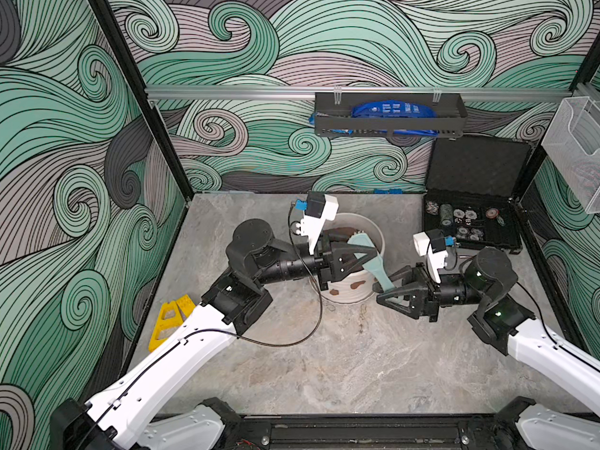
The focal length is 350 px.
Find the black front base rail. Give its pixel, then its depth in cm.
(257, 431), 76.0 cm
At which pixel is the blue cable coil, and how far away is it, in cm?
(381, 108), 94.3 cm
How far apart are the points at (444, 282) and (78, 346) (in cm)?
77.7
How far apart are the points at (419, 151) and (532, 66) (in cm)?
38.6
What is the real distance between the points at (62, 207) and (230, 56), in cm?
53.5
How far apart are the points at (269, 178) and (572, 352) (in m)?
0.986
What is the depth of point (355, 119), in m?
0.919
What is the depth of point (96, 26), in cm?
81.3
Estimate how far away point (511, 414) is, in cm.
65.5
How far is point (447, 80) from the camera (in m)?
0.959
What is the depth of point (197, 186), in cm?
124.8
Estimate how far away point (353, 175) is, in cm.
121.9
